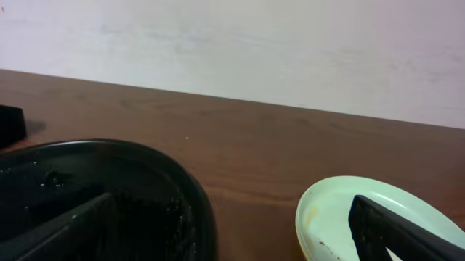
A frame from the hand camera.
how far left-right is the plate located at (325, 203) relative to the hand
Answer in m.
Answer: 0.125 to the right
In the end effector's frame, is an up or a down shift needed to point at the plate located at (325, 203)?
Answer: down
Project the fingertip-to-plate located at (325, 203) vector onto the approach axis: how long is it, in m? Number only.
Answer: 0.173
